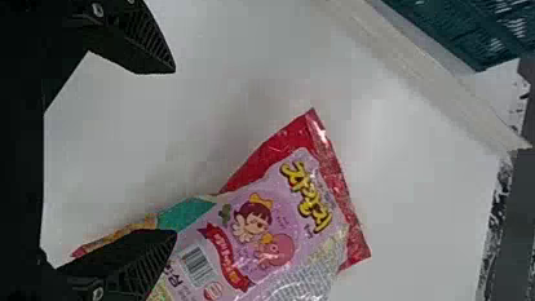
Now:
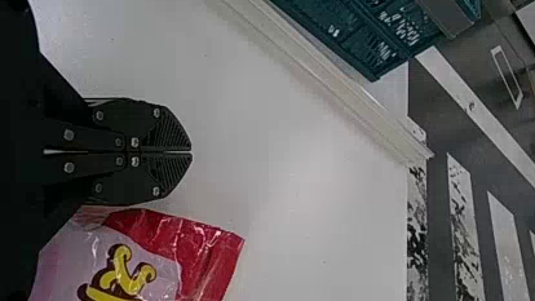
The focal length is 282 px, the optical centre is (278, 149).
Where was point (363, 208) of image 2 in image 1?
[454, 190]
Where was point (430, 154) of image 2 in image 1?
[528, 145]
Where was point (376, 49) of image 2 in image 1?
[487, 43]
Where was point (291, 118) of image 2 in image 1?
[404, 118]
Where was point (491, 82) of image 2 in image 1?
out of view
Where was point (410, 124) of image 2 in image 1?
[511, 76]
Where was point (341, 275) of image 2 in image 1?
[431, 239]
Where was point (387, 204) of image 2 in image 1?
[475, 187]
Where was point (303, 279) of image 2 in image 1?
[404, 239]
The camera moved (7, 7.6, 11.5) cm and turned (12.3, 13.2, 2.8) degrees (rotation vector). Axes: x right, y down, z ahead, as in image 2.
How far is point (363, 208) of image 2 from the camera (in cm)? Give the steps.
Same point in image 1: (454, 190)
Lens distortion: small
With the camera's turn undone = (454, 190) rotated by (-12.3, -13.2, -2.8) degrees = (383, 240)
Parallax in y = 240 - 208 = 32 px
Pixels from centre = 240 - 149 = 91 px
Depth = (focal length * move down - pixels from centre * move ahead) / parallax = (282 * 7.6 - 91 * 11.5) / 32 = (2143.2 - 1046.5) / 32 = 1096.7 / 32 = 34.3 cm
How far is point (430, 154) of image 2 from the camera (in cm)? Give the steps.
Same point in image 1: (528, 145)
Lens distortion: small
With the camera's turn undone = (528, 145) rotated by (-12.3, -13.2, -2.8) degrees = (434, 193)
Parallax in y = 193 - 154 = 39 px
Pixels from centre = 193 - 149 = 44 px
Depth = (focal length * move down - pixels from centre * move ahead) / parallax = (282 * 7.6 - 44 * 11.5) / 39 = (2143.2 - 506) / 39 = 1637.2 / 39 = 42.0 cm
